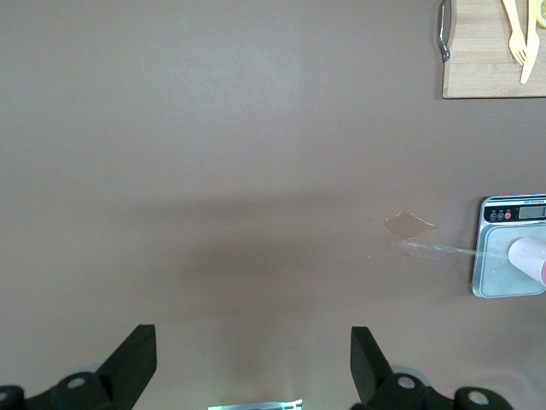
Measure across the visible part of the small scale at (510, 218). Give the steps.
Real size ≈ 19.7 cm
Opposite edges: (508, 196), (508, 295)
Apparent size = 295 - 196 = 99 px
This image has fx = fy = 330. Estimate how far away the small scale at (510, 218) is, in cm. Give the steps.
Distance from the camera = focal length × real size / apparent size = 330 × 19.7 / 99 = 65.7 cm
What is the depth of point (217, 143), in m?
0.556
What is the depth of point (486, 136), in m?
0.598
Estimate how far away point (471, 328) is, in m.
0.689
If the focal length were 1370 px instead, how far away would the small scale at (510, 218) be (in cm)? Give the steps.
Distance from the camera = focal length × real size / apparent size = 1370 × 19.7 / 99 = 272.6 cm
